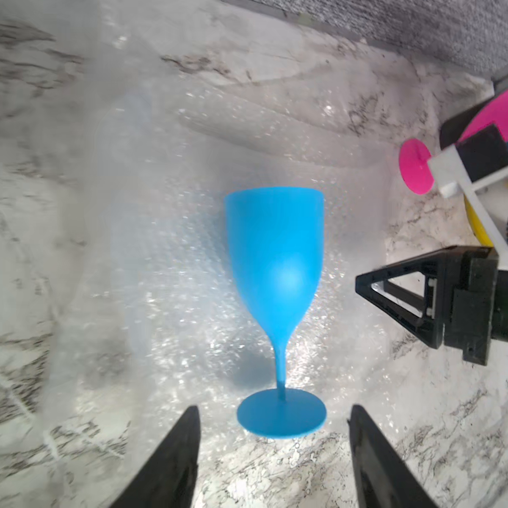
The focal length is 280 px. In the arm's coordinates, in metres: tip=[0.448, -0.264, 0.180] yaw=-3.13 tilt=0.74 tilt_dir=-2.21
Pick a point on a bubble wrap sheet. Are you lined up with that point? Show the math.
Bubble wrap sheet: at (162, 344)
Going straight down, the gripper lands at: (174, 341)
Offset right in the image ≈ -0.009 m
Offset up in the image ≈ -0.002 m
Image right, in the arm's axes = (cos(yaw), sin(yaw)) = (cos(-3.13), sin(-3.13)) = (-1.000, -0.012)
Image up, in the arm's axes = (-sin(yaw), cos(yaw)) = (0.012, -1.000)
Move = offset right × image right + offset up × image up = -0.009 × (-1.000, -0.012) + (-0.002) × (0.012, -1.000) = (0.009, 0.002) m
New position = tip + move = (0.448, -0.264) + (0.009, 0.002) = (0.457, -0.262) m
Length of the move = √(0.009² + 0.002²) = 0.009 m
Lined up (within 0.02 m)? 0.009 < 0.02, so yes
